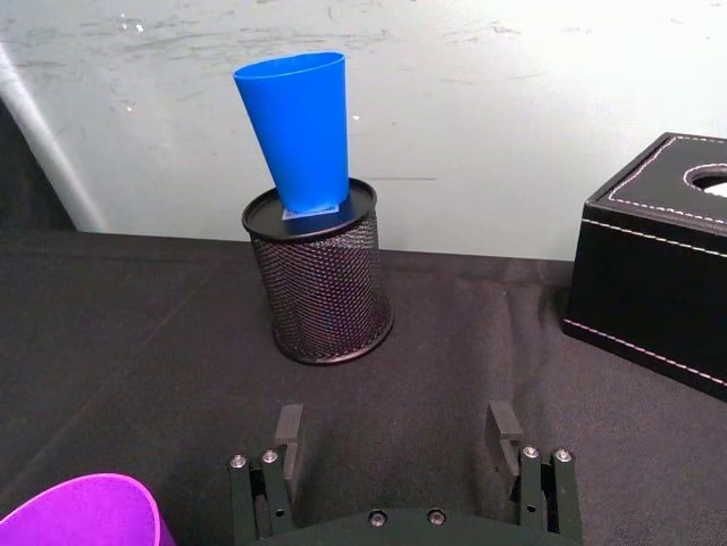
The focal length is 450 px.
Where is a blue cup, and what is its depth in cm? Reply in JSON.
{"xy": [293, 96], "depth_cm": 22.7}
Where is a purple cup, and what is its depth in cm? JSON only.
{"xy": [97, 509], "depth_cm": 16.7}
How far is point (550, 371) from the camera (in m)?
0.266
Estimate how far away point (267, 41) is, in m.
0.596
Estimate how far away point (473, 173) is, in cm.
60.8
